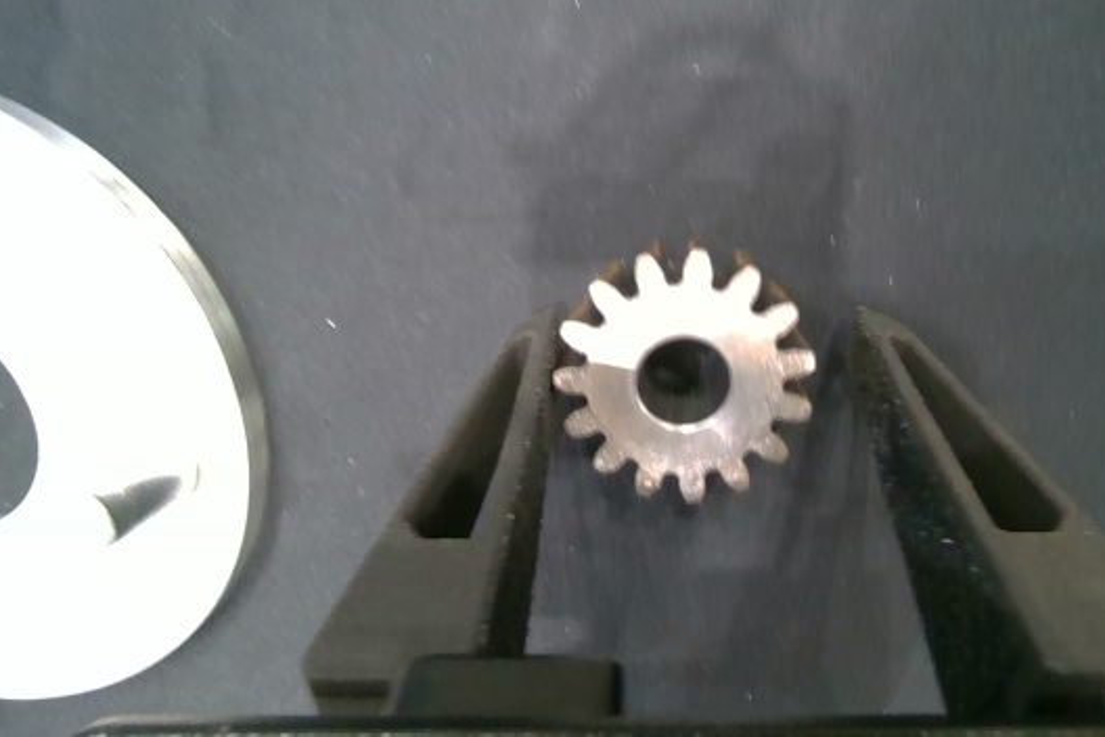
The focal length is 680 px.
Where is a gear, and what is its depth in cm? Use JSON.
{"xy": [689, 319], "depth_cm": 11.2}
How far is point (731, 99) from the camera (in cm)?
12.0
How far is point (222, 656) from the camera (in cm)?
16.2
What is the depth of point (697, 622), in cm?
15.0
